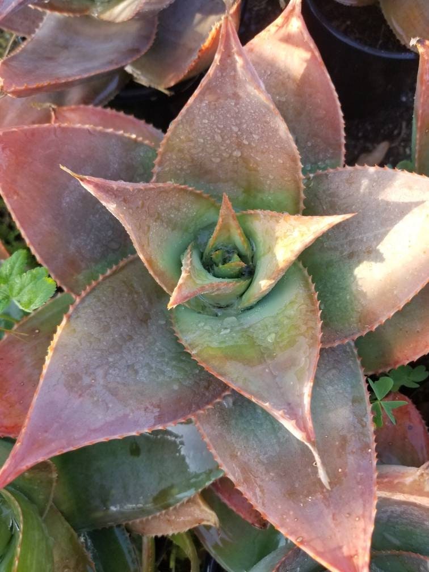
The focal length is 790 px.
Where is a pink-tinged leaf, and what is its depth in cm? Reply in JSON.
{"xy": [264, 349], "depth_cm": 44.1}
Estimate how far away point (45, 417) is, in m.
0.427
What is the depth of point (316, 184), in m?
0.498
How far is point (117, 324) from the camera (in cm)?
47.1
